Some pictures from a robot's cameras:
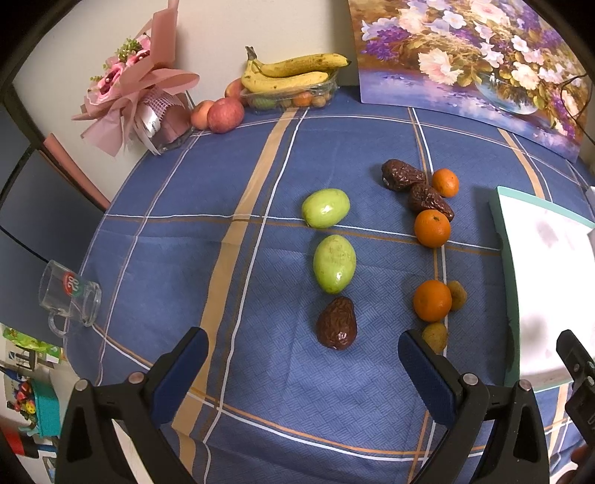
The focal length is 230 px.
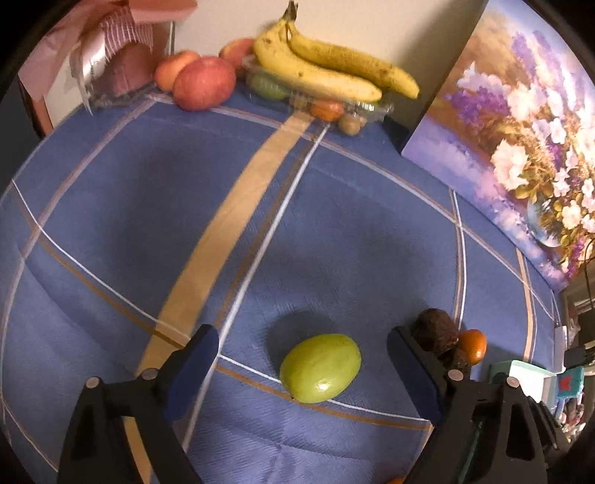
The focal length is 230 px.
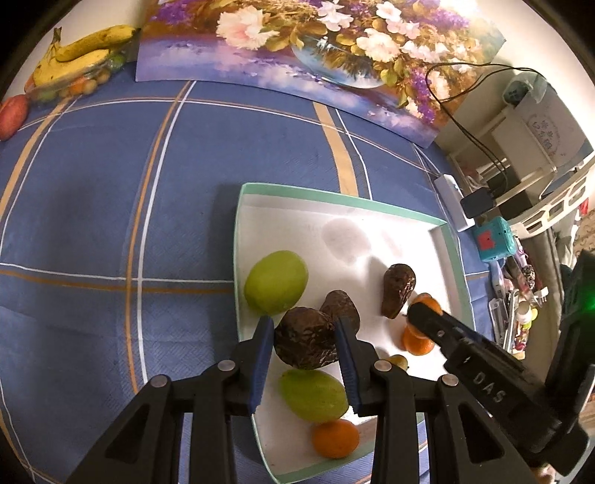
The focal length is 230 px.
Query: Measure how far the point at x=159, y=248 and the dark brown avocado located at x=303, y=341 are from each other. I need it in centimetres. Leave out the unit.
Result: 12.7
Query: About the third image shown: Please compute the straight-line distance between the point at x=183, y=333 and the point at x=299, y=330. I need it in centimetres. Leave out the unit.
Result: 8.6
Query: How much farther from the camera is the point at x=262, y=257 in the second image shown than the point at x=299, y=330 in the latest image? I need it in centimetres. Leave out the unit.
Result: 4.2
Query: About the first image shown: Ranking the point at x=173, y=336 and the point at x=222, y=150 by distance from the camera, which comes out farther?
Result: point at x=222, y=150
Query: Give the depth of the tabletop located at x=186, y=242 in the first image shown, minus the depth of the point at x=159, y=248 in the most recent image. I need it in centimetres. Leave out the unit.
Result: 11.9
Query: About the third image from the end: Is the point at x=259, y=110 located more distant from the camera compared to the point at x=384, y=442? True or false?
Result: True
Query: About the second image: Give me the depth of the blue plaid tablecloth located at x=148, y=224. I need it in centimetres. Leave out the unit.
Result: 14.5
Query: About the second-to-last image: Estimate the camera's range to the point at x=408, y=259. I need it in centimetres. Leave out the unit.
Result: 18.8
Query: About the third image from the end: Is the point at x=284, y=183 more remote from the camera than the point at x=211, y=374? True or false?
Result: True
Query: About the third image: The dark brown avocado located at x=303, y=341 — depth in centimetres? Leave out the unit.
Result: 11.4
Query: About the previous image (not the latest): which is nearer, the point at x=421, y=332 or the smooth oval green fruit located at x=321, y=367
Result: smooth oval green fruit located at x=321, y=367
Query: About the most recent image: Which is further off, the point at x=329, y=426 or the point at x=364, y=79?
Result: point at x=364, y=79
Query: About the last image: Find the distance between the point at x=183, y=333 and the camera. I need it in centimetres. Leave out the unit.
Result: 14.0
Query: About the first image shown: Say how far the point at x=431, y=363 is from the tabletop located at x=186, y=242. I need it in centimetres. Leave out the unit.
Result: 28.8
